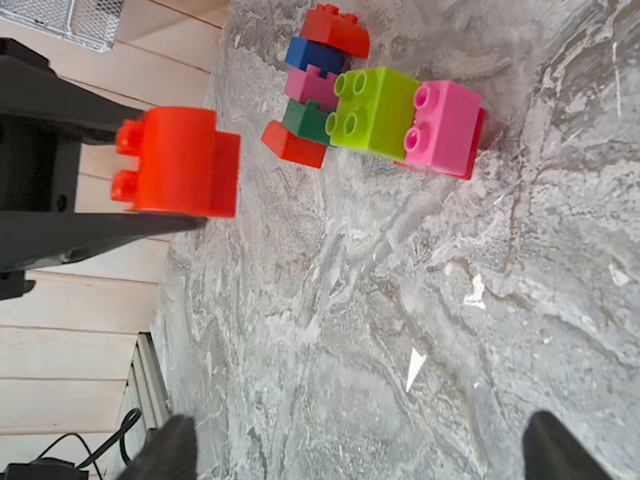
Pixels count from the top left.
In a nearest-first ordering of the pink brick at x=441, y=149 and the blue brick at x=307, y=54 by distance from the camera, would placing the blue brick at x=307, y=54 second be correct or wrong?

correct

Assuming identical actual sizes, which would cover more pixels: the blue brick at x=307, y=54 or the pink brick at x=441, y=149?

the pink brick

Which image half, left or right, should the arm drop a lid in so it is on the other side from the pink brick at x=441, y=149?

left

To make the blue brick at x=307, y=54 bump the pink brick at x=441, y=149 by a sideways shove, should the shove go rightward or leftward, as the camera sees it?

rightward

